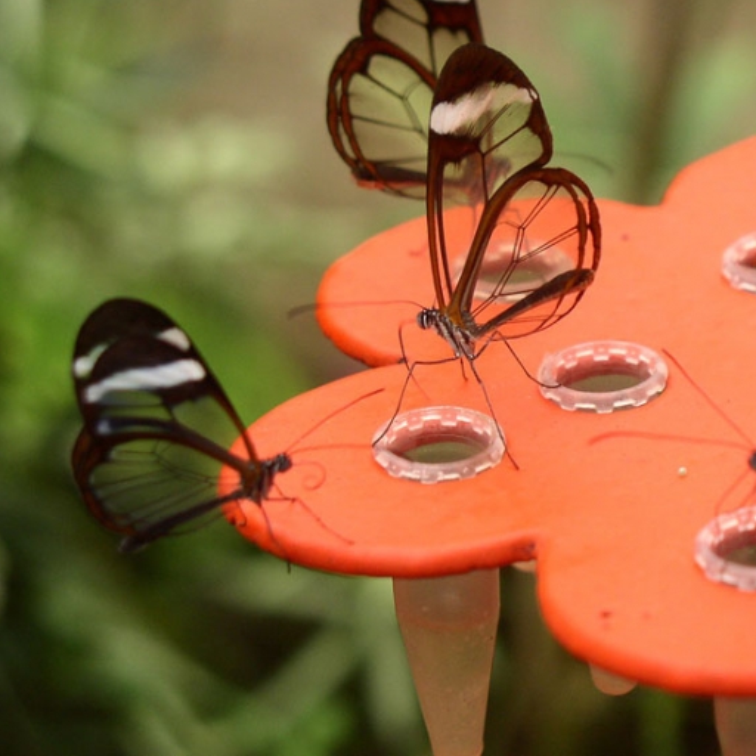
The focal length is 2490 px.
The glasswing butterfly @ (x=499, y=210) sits 25.1 centimeters from the camera.
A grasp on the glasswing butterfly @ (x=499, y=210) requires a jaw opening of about 1.8 centimeters.
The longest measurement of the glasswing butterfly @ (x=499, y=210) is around 3.0 centimeters.
